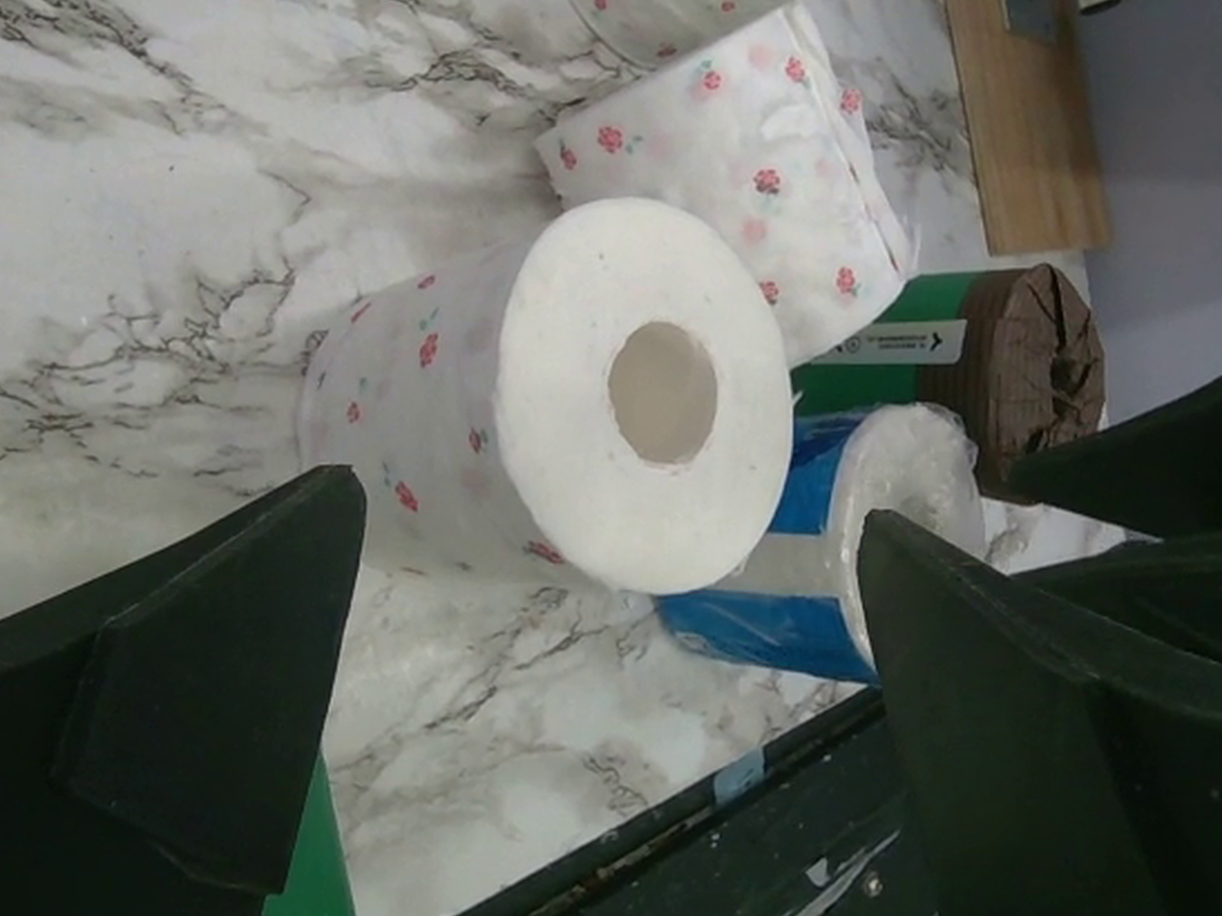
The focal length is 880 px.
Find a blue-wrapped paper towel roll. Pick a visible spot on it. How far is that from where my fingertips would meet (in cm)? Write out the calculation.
Where the fingertips would meet: pixel (600, 532), depth ~ 14.9 cm
Blue-wrapped paper towel roll: pixel (789, 613), depth ~ 32.0 cm
Forward = object depth - fingertip depth = 32.0 - 14.9 = 17.1 cm
Right of the fingertips ~ 6.2 cm
Down from the fingertips ~ 5.1 cm
Straight-line distance = sqrt(forward**2 + right**2 + down**2) = sqrt(17.1**2 + 6.2**2 + 5.1**2) = 18.9 cm
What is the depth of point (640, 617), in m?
0.373
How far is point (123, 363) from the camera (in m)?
0.248
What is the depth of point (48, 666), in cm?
7.4
